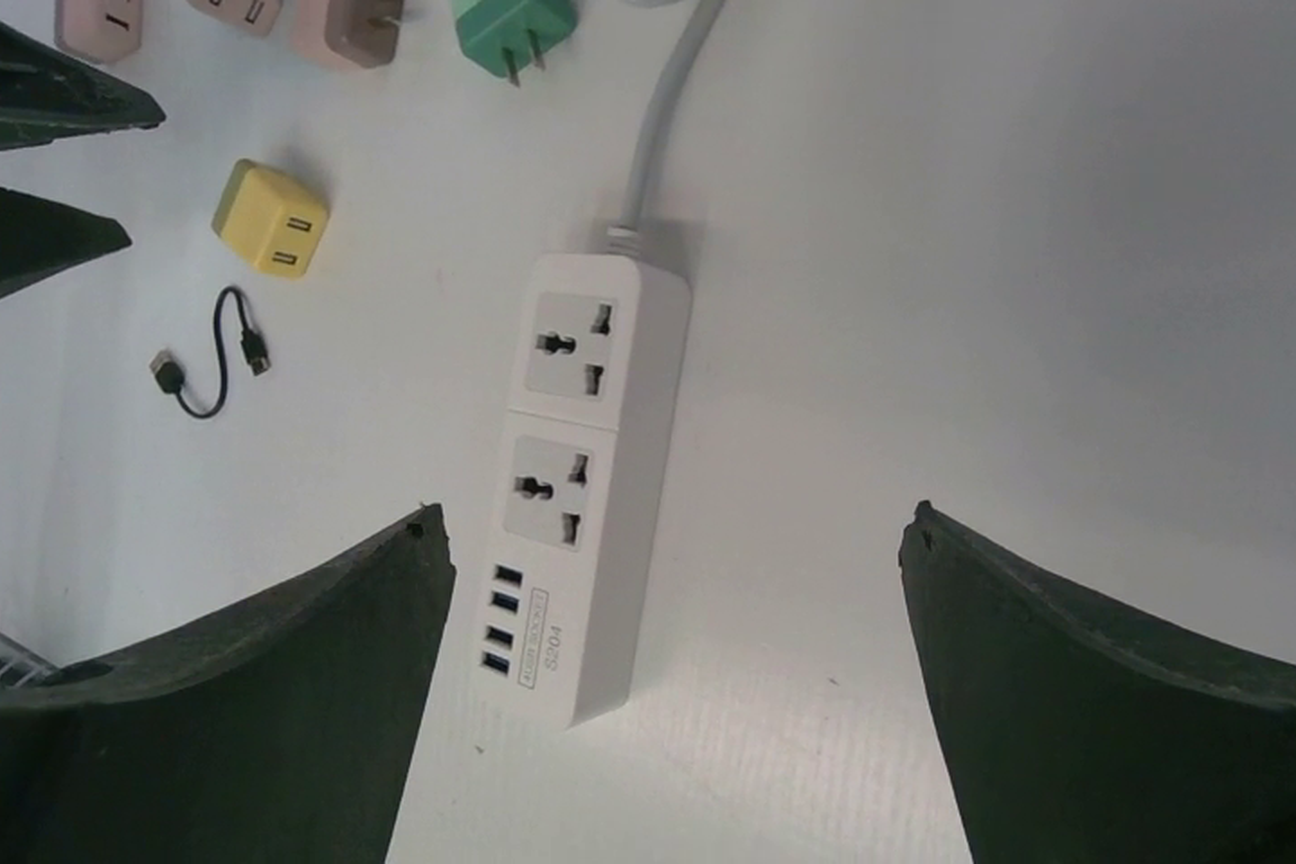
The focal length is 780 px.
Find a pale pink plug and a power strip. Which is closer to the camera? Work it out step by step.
Pale pink plug: pixel (337, 36), depth: about 33.6 cm
Power strip: pixel (607, 310), depth: about 25.6 cm
Comparison: 25.6 < 33.6
Closer: power strip
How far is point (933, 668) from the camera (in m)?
0.131
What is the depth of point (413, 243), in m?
0.342
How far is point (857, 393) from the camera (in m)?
0.241
